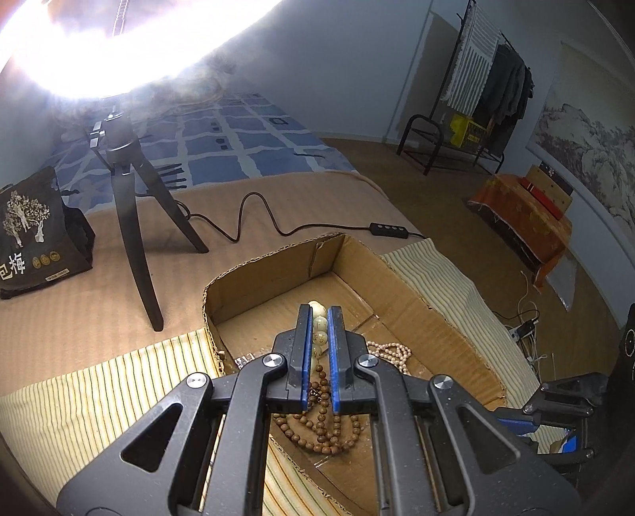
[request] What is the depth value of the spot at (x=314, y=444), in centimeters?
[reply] ~15.1 centimeters.
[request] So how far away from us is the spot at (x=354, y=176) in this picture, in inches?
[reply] ~20.7 inches.
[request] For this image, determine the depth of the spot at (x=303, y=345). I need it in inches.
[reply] ~3.4 inches.
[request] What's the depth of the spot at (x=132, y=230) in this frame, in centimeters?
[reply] ~16.5 centimeters.
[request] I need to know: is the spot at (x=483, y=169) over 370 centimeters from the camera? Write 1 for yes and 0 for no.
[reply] 0
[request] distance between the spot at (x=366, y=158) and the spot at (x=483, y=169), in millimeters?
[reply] ~1967 millimeters.
